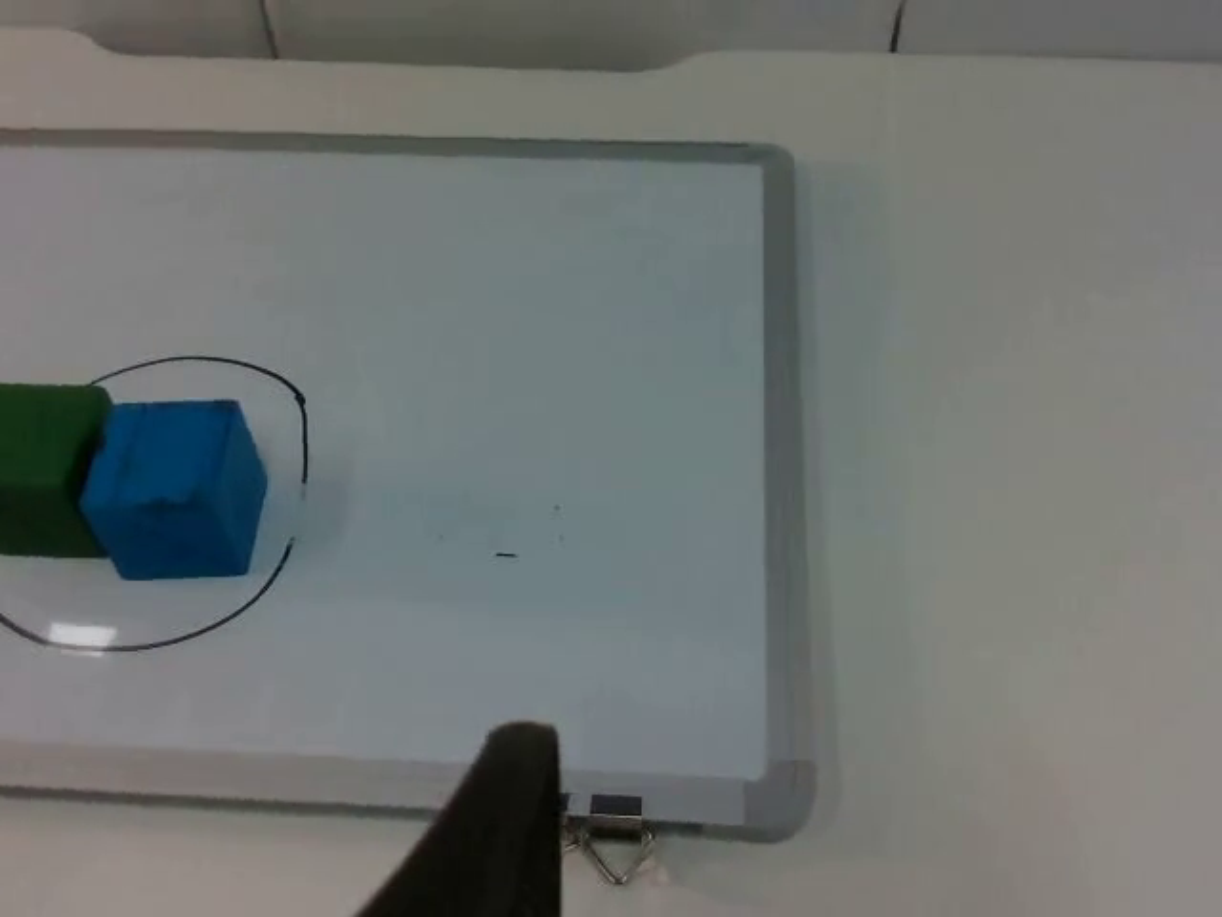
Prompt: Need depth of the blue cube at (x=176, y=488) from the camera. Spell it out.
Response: seventeen inches

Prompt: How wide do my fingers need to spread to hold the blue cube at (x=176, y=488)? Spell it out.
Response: three inches

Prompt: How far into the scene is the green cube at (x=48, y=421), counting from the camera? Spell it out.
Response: eighteen inches

